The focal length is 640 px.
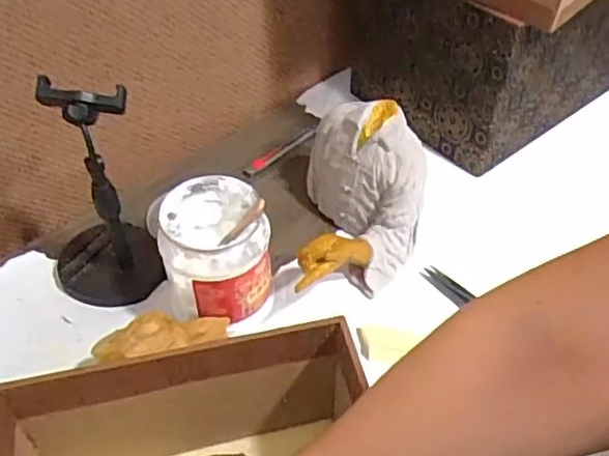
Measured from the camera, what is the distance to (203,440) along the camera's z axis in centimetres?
55.1

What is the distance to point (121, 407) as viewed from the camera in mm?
485

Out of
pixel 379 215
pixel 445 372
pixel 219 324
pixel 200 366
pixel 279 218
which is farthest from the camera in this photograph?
pixel 279 218

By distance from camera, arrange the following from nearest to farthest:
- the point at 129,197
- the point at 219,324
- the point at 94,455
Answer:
1. the point at 94,455
2. the point at 219,324
3. the point at 129,197

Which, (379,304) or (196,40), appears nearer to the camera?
(379,304)

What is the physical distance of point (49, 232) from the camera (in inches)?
34.15

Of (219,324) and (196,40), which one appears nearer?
(219,324)

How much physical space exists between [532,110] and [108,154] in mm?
574

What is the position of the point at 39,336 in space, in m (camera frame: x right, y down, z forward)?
(-0.295, 0.121, 0.712)

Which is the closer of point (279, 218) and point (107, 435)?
point (107, 435)

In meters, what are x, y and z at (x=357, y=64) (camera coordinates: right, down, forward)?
(0.080, -0.246, 0.963)

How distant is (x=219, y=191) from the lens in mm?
682

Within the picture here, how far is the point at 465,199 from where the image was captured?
966mm

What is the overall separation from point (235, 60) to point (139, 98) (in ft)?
0.516

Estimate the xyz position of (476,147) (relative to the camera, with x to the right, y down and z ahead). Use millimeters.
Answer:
(225, -105, 834)

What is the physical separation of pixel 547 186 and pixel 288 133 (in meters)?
0.403

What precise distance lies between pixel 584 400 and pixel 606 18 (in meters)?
0.708

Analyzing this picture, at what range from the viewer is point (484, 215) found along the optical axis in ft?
3.212

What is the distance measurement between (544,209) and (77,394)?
0.752 metres

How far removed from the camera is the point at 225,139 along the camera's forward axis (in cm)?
96.7

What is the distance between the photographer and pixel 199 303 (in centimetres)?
65.0

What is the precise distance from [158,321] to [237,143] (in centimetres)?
41.2

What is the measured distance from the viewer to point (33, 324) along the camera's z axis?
72.3cm
